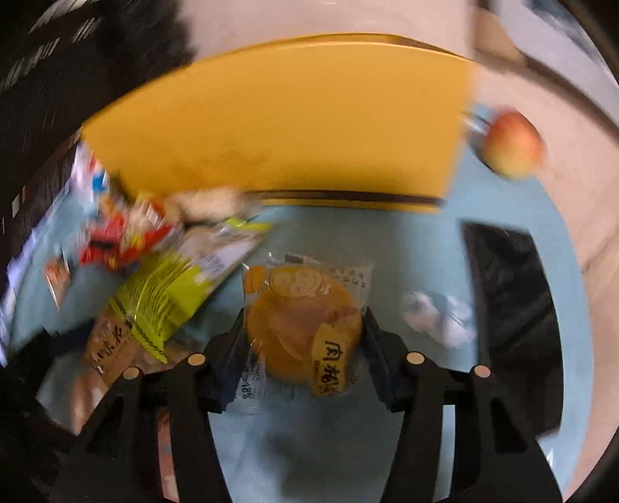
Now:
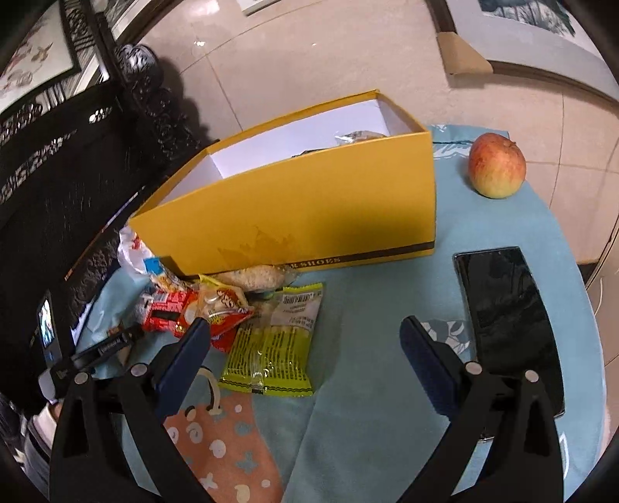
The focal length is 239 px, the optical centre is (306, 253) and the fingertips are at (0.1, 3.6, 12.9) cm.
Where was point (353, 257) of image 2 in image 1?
[343, 195]
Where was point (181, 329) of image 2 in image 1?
[113, 263]
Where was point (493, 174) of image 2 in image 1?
[511, 150]
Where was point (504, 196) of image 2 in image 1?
[515, 177]
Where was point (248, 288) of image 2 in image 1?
[197, 214]
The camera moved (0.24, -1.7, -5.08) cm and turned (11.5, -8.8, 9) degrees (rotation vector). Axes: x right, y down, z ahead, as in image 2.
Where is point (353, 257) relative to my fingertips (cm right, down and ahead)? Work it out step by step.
Match in image 1: (343, 195)
Lens distortion: small
With the camera's turn undone = (343, 195) rotated by (-11.5, 8.8, -9) degrees = (374, 235)
Parallax in y = 235 − 257 = -22 px
Pixels from centre = 235 − 253 = -18 px
Depth = (focal length × move down − pixels from centre × move ahead) / parallax = (239 × (-1.7) − (-18) × (-5.08)) / (-22) = (-406.3 − 91.44) / (-22) = -497.74 / (-22) = 22.6 cm
Right of the camera = (x − centre x) × depth / focal length = (353 − 306) × 22.6 / 239 = 4.4 cm
Down from the camera = (y − centre y) × depth / focal length = (257 − 253) × 22.6 / 239 = 0.4 cm
Offset = (right, down, depth) − fingertips = (4.4, 0.4, 22.6) − (0.1, 3.6, 12.9) = (4.3, -3.2, 9.7) cm
Between the fingers? no
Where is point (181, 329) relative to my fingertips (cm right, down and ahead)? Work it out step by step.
Match in image 1: (113, 263)
Lens distortion: too large to triangulate
Depth ≈ 21.8 cm
Right of the camera ≈ -13.3 cm
Down from the camera ≈ 8.0 cm
Offset = (right, down, depth) − fingertips = (-13.3, 8.0, 21.8) − (0.1, 3.6, 12.9) = (-13.4, 4.4, 8.9) cm
Between the fingers? no
